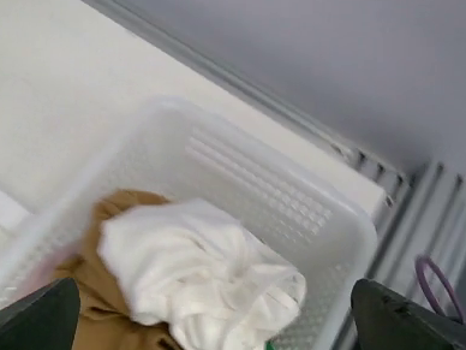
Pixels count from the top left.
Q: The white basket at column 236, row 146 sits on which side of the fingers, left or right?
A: It's right for the white basket at column 236, row 146.
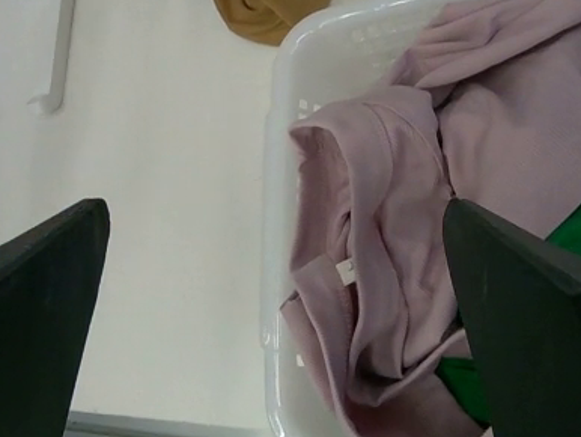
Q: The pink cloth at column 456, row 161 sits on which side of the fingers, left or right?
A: It's right for the pink cloth at column 456, row 161.
